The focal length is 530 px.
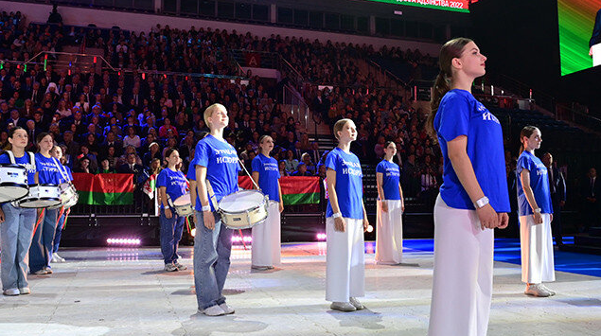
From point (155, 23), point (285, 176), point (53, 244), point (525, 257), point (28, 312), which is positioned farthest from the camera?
point (155, 23)

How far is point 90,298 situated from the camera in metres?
5.96

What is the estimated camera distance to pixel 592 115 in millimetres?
21649

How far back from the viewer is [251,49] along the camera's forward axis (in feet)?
81.7

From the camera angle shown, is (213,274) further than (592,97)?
No

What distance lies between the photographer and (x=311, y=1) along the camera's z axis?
27.8 metres

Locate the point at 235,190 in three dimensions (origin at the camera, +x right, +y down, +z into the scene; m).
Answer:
(-0.64, 0.22, 5.19)

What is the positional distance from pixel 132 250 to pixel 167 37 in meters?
13.9

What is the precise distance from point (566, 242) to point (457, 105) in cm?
1220

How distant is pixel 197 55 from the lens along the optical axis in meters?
22.6

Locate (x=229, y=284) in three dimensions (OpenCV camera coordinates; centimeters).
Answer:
(-94, 154, 708)

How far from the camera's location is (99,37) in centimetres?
2306

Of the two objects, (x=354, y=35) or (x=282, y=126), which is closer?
(x=282, y=126)

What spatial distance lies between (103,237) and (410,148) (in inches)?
395

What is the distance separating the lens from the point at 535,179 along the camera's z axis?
6.46 meters

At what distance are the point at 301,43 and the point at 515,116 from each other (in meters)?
10.9

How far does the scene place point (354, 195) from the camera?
213 inches

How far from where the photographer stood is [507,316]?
4.96 m

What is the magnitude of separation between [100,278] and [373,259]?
5031 millimetres

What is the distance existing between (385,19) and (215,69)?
12.5 metres

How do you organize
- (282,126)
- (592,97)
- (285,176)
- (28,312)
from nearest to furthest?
(28,312)
(285,176)
(282,126)
(592,97)

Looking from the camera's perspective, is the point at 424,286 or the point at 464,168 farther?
the point at 424,286

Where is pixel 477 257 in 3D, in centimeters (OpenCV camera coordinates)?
(96, 49, 286)
